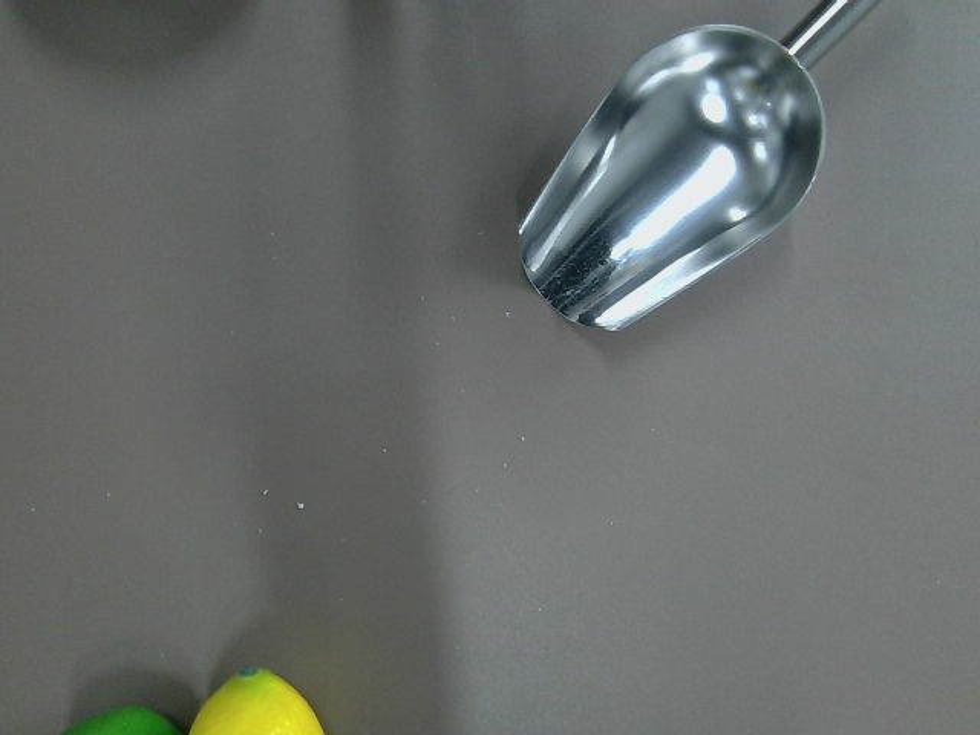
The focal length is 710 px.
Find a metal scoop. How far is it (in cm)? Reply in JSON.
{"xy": [695, 156], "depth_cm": 32.5}
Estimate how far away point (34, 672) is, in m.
0.372
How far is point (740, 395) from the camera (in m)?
0.353
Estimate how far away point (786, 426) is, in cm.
35.2
